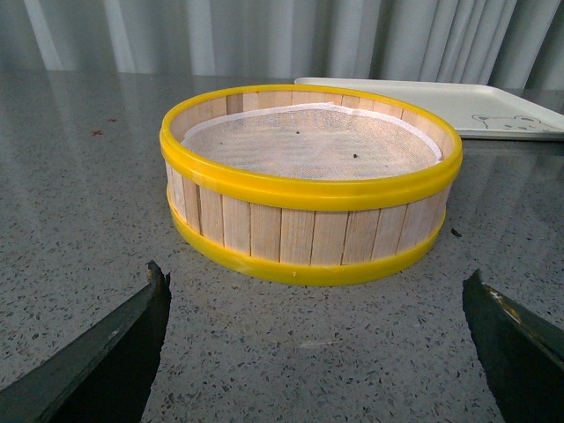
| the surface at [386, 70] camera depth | 73 centimeters |
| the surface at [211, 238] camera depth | 22 centimeters |
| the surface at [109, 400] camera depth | 7 centimeters |
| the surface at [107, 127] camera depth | 43 centimeters |
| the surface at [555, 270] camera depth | 23 centimeters |
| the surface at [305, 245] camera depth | 20 centimeters |
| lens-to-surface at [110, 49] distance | 69 centimeters |
